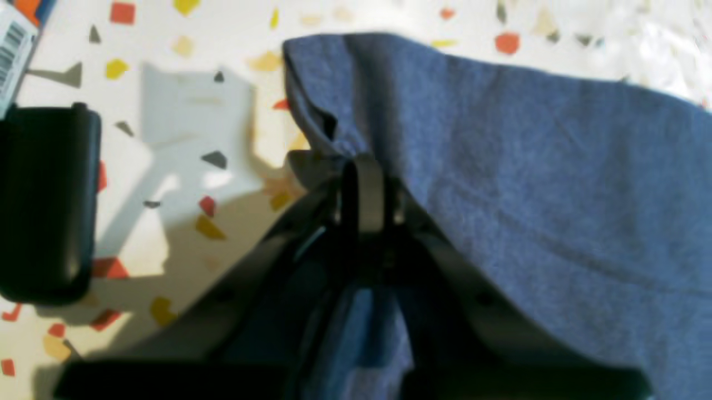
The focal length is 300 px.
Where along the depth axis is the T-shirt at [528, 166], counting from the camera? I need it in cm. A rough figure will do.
The T-shirt at [528, 166] sits about 15 centimetres away.
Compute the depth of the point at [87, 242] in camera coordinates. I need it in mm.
About 124 millimetres.
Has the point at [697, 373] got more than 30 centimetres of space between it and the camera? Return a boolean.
False
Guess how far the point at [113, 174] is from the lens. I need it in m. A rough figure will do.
Approximately 0.13 metres.
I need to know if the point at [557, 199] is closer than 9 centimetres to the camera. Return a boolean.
False
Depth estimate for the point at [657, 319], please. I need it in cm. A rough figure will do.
Roughly 15 centimetres from the viewpoint.
